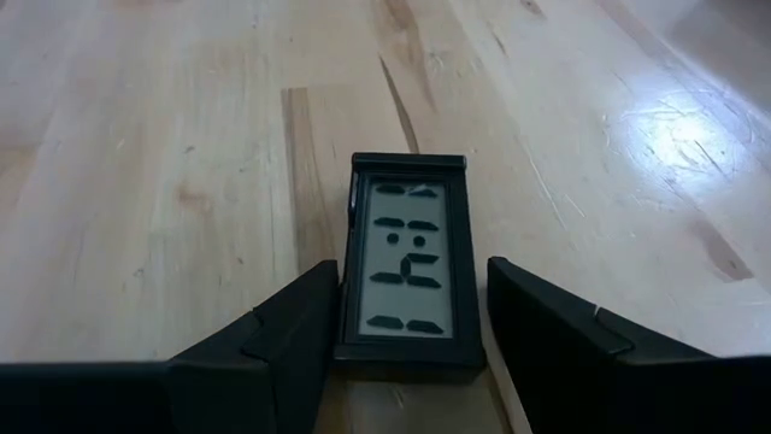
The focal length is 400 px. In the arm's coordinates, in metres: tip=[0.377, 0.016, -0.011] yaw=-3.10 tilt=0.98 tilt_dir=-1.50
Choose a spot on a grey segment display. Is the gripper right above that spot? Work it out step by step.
Grey segment display: pixel (408, 258)
Going straight down, the gripper lands at: (421, 282)
Offset right in the picture ≈ -0.004 m
Offset up in the picture ≈ 0.004 m
Picture right, in the arm's axes = (cos(yaw), sin(yaw)) = (cos(-3.10), sin(-3.10)) = (-0.999, -0.042)
Picture up, in the arm's axes = (-sin(yaw), cos(yaw)) = (0.042, -0.999)
Move = offset right · picture right + offset up · picture up = -0.004 · (-0.999, -0.042) + 0.004 · (0.042, -0.999) = (0.004, -0.004) m
Goal = tip + move = (0.377, 0.016) + (0.004, -0.004) = (0.381, 0.012) m
Distance to move = √(0.004² + (-0.004)²) = 0.006 m
Lined up (within 0.02 m)? 0.006 < 0.02, so yes
